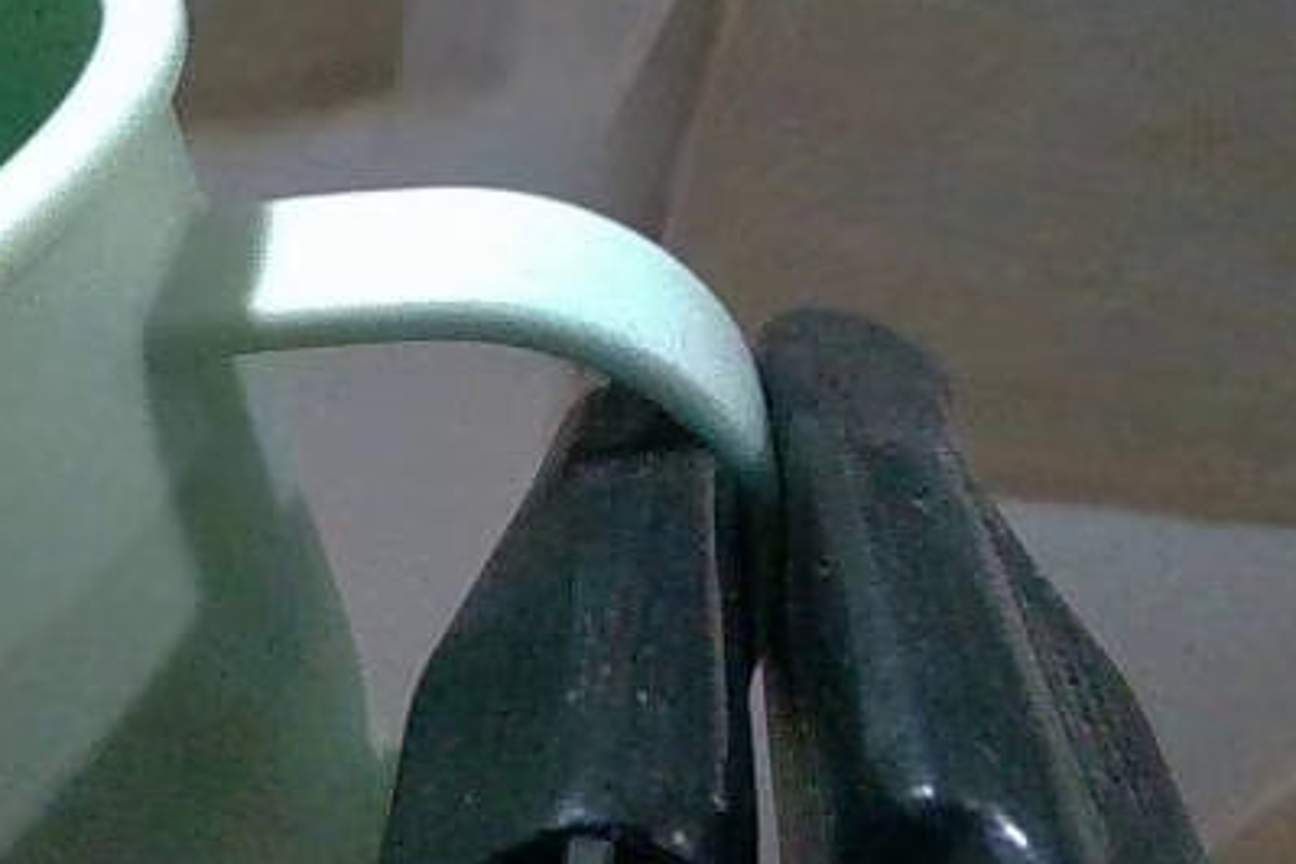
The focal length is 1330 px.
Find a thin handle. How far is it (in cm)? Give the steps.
Position in the image: (492, 267)
Edges: (203, 223), (759, 381)
Span in the image = sqrt((759 - 203)**2 + (381 - 223)**2) = 578 px
Real span ~ 3.6 cm
Distance from the camera = focal length * real span / span in the image = 1330 * 3.6 / 578 = 8.3 cm
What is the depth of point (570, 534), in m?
0.070
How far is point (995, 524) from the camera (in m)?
0.071
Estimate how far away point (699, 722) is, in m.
0.060
